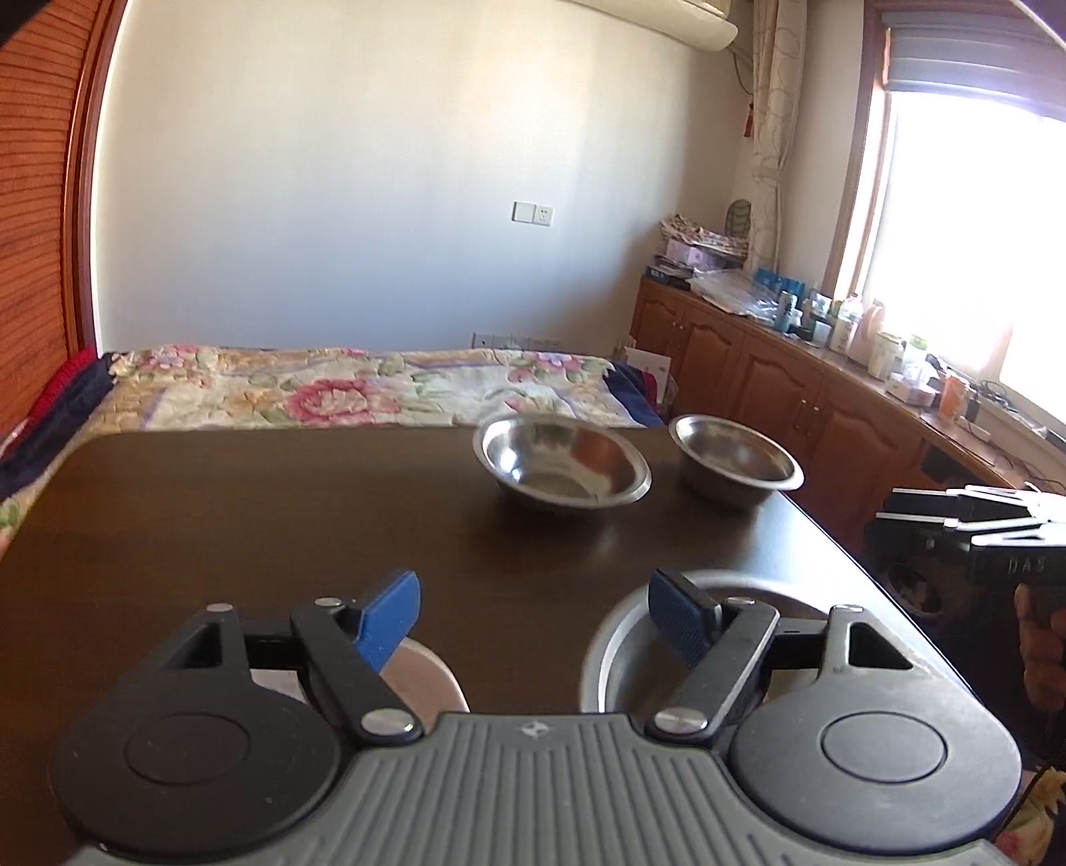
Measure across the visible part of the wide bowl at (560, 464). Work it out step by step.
Actual size: about 13.1 cm
Edges: (474, 450), (650, 478)
Size in pixels = sqrt((650 - 474)^2 + (478 - 450)^2) = 178 px
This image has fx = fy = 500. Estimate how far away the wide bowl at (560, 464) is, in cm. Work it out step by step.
Distance from the camera = focal length * actual size / size in pixels = 500 * 13.1 / 178 = 36.8 cm
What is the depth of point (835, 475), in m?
1.300
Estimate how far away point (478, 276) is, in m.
2.029
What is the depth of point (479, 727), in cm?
6.0
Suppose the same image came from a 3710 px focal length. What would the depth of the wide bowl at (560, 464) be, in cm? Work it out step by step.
Distance from the camera = focal length * actual size / size in pixels = 3710 * 13.1 / 178 = 273.0 cm
